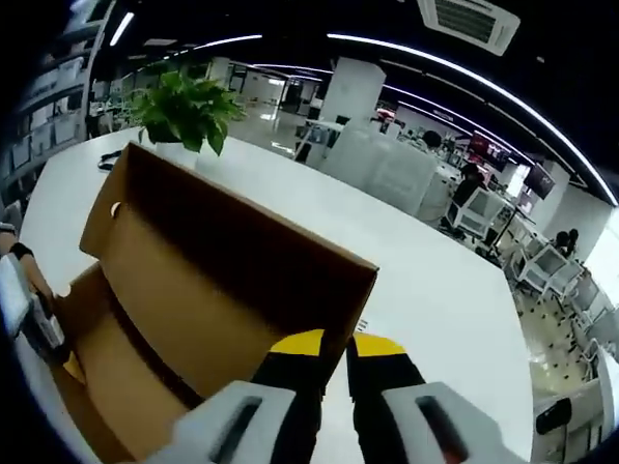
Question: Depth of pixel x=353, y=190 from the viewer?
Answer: Around 33.4 in.

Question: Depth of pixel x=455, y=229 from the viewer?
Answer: Around 88.4 in.

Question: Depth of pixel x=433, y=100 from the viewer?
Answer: Around 161.6 in.

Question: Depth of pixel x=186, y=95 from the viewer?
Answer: Around 17.0 in.

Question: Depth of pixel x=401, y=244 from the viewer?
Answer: Around 23.4 in.

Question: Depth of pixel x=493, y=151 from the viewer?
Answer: Around 80.3 in.

